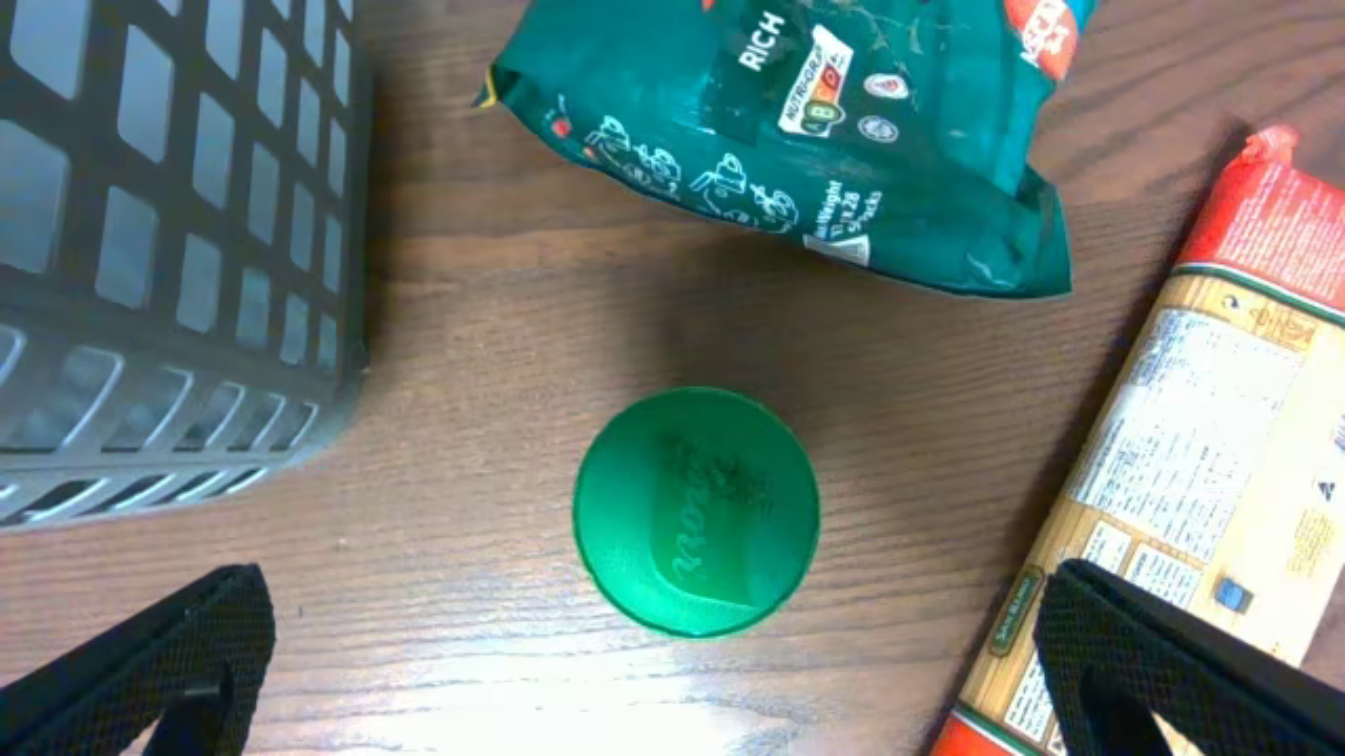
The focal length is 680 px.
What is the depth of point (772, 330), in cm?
27.3
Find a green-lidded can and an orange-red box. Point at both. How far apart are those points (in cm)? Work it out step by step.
Green-lidded can: pixel (698, 511), depth ≈ 17.7 cm
Orange-red box: pixel (1198, 484), depth ≈ 22.7 cm
Offset across the image ≈ 17.1 cm
Depth offset = 22.7 - 17.7 = 5.0 cm
Total distance = sqrt(offset across the image^2 + depth offset^2) = sqrt(17.1^2 + 5.0^2) = 17.8 cm
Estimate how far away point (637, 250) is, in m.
0.28
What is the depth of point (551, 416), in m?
0.27
